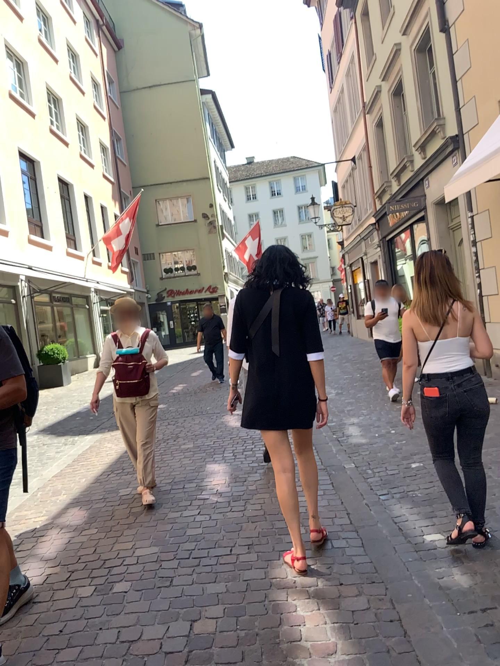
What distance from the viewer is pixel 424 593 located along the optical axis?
8.30ft

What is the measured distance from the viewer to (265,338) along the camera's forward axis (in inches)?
113

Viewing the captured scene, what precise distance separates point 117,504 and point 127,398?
788 mm

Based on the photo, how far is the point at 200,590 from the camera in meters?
2.71

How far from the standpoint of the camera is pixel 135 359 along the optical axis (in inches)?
166

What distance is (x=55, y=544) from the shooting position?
350 cm

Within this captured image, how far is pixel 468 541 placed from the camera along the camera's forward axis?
2.85m

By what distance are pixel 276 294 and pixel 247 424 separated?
69 centimetres

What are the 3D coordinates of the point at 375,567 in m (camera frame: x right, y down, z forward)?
(0.63, 1.20, 2.83)

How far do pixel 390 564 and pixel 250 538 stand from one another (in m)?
0.85

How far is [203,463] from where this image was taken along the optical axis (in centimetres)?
498

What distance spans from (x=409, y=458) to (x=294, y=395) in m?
2.22

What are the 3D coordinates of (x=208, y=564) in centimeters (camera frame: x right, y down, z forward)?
(-23, 125, 298)

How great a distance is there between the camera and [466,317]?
2.86m

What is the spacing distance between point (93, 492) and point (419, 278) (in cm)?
312

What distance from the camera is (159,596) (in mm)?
2693

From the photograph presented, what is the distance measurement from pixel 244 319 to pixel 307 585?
1.36 meters

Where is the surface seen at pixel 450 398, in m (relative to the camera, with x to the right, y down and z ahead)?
(1.03, 0.35, 2.87)
